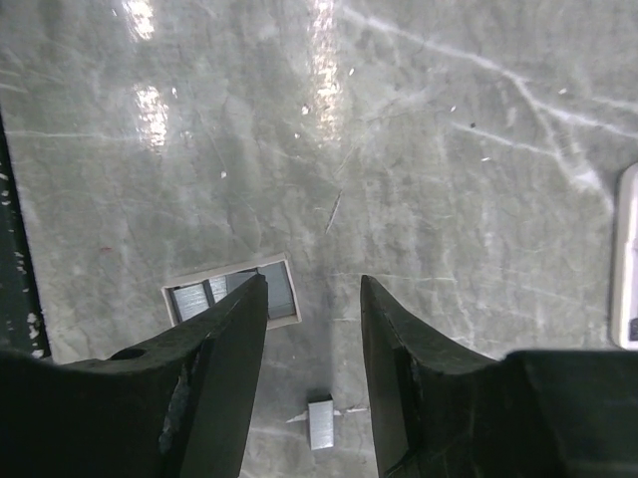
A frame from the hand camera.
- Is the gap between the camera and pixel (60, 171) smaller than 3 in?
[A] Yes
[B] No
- [B]
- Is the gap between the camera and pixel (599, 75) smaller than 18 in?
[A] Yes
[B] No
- [A]
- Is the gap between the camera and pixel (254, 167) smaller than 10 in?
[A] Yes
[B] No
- [A]
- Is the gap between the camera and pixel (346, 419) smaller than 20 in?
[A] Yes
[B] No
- [A]
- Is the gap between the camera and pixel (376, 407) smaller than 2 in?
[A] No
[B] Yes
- [A]
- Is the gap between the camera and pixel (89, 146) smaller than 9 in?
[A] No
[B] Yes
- [B]
